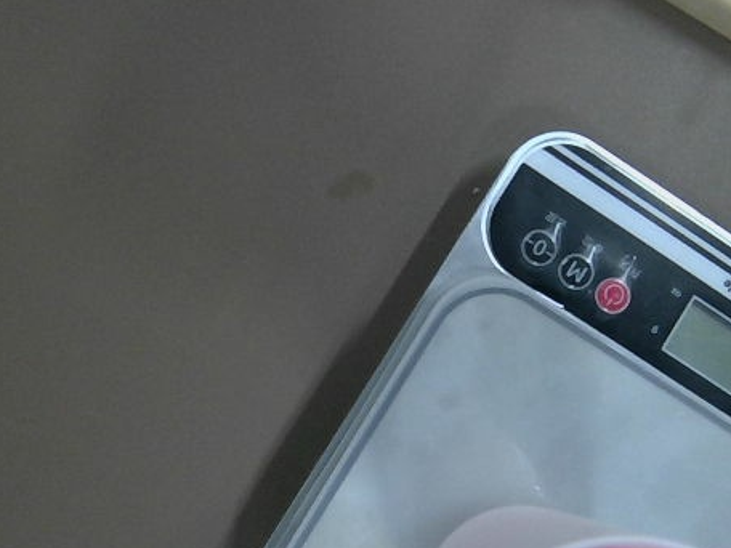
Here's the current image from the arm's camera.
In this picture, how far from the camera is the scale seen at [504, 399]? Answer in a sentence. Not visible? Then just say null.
In this image, the depth of the scale seen at [504, 399] is roughly 8.8 inches.

